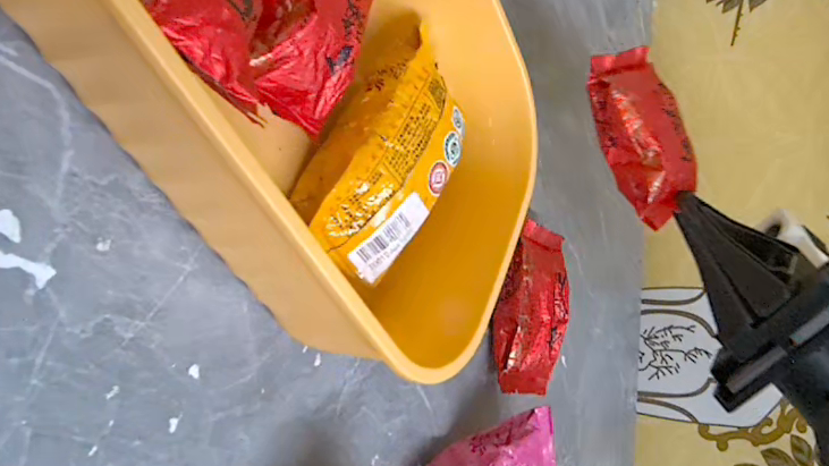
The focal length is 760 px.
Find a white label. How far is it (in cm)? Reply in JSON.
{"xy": [399, 225], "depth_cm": 33.4}
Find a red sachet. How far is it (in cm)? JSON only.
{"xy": [634, 107], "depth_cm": 43.0}
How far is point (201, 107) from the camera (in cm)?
20.1
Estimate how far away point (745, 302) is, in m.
0.415
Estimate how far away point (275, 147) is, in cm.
30.8
